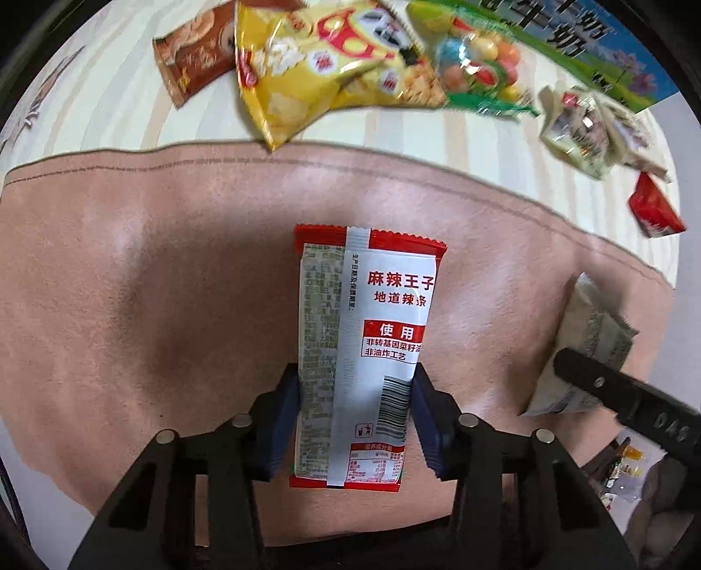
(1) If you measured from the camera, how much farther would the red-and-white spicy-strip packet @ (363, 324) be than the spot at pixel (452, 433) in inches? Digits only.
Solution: 1.5
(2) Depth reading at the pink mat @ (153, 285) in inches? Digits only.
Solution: 4.8
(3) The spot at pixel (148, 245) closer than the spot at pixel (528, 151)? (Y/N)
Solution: Y
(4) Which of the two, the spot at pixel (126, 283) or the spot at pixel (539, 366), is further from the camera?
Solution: spot at pixel (539, 366)
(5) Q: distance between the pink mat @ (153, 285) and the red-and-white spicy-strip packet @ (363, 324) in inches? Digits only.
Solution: 4.7
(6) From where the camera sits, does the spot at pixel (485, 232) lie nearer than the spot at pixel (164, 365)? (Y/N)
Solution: N
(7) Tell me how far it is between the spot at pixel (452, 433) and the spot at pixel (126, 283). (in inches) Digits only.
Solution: 6.9
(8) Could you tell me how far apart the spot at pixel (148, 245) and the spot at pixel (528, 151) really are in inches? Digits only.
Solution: 10.9
